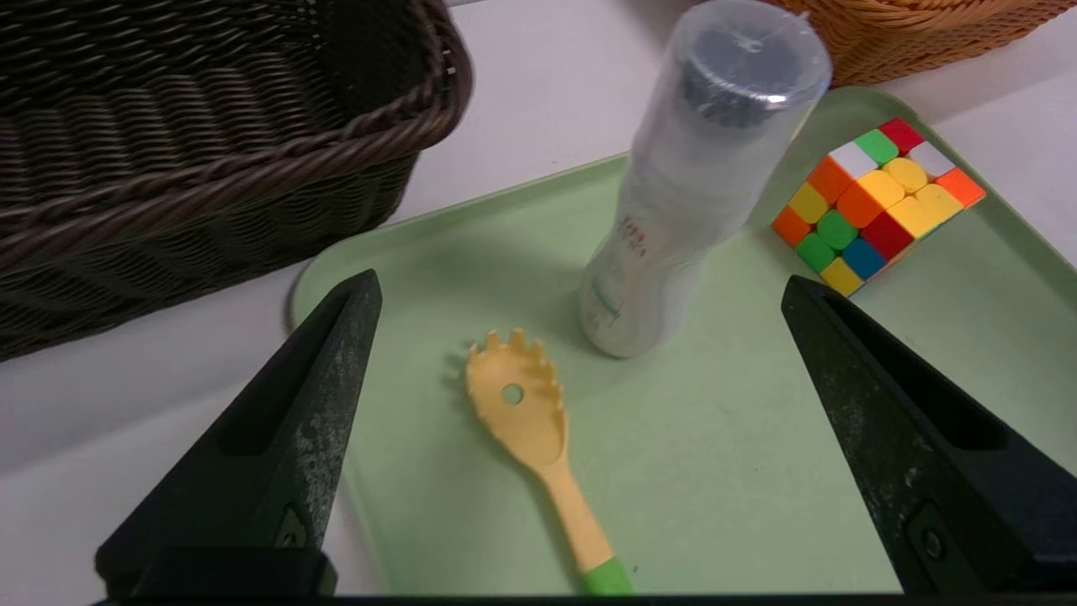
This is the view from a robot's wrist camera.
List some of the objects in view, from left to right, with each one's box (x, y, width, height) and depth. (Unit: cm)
- dark brown wicker basket: [0, 0, 471, 359], 26.6 cm
- green tray: [293, 88, 784, 506], 23.5 cm
- yellow pasta spoon: [466, 328, 166, 266], 23.2 cm
- clear plastic bottle: [580, 0, 251, 357], 12.2 cm
- rubik's cube: [772, 119, 213, 177], 24.5 cm

